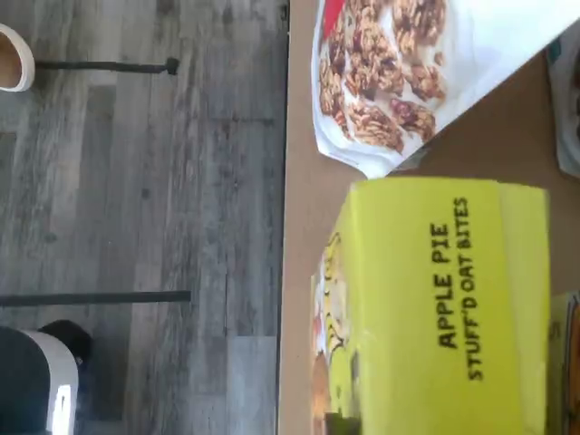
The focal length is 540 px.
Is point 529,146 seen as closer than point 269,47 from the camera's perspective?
Yes

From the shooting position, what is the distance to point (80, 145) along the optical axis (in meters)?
1.06

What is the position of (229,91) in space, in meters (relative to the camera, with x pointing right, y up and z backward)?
(-0.136, 0.272, -1.098)

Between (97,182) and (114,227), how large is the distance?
0.10 metres

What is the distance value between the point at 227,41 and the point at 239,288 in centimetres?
51.2

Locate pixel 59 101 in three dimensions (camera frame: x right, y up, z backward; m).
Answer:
(-0.471, 0.250, -1.088)

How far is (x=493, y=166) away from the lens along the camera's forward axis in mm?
297

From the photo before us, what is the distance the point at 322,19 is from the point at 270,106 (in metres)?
0.84

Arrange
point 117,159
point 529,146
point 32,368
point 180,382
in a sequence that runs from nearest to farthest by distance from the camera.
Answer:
1. point 529,146
2. point 32,368
3. point 180,382
4. point 117,159

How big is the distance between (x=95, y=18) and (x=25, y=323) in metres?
0.63

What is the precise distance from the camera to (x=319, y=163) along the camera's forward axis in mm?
293

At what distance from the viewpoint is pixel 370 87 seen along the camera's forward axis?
0.722ft

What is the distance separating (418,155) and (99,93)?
3.134 ft

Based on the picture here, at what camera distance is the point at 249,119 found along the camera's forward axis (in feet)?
3.56

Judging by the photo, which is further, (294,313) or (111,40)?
(111,40)

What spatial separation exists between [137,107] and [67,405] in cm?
61.3

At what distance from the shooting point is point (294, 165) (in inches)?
11.49

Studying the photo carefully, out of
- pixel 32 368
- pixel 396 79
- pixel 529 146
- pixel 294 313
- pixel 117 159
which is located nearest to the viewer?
pixel 396 79

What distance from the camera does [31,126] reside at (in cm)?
107.4

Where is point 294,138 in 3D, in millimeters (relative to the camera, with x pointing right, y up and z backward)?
(-1, 48, -296)

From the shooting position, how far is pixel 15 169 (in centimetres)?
105.1

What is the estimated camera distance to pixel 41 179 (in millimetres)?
1045

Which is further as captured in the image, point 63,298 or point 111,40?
point 111,40
